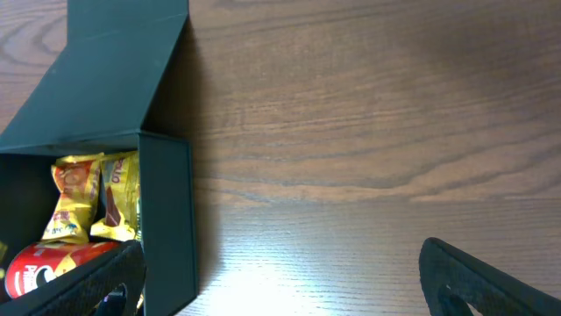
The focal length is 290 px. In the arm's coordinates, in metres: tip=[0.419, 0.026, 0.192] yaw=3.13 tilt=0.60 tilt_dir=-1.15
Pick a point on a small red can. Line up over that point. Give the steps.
Small red can: at (46, 260)
Where the gripper would land: (333, 212)
Offset right in the image ≈ -0.295 m
Offset up in the image ≈ -0.053 m
Image right, in the arm's axes = (cos(yaw), sin(yaw)) = (cos(3.13), sin(3.13)) = (-1.000, 0.012)
Image up, in the arm's axes = (-sin(yaw), cos(yaw)) = (-0.012, -1.000)
Move = offset right · image right + offset up · image up = -0.295 · (-1.000, 0.012) + (-0.053) · (-0.012, -1.000) = (0.296, 0.049) m
Target = tip + move = (0.419, 0.026) + (0.296, 0.049) = (0.715, 0.075) m
Distance to move = √(0.296² + 0.049²) = 0.300 m
Lined up before the move (within 0.02 m)? 0.300 ≥ 0.02, so no
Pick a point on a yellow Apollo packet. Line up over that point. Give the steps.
Yellow Apollo packet: at (116, 227)
Where the gripper would land: (333, 212)
Offset right in the image ≈ -0.233 m
Offset up in the image ≈ -0.021 m
Image right, in the arm's axes = (cos(yaw), sin(yaw)) = (cos(3.13), sin(3.13)) = (-1.000, 0.012)
Image up, in the arm's axes = (-sin(yaw), cos(yaw)) = (-0.012, -1.000)
Move = offset right · image right + offset up · image up = -0.233 · (-1.000, 0.012) + (-0.021) · (-0.012, -1.000) = (0.233, 0.018) m
Target = tip + move = (0.419, 0.026) + (0.233, 0.018) = (0.652, 0.044) m
Distance to move = √(0.233² + 0.018²) = 0.234 m
Lined up before the move (within 0.02 m)? 0.234 ≥ 0.02, so no
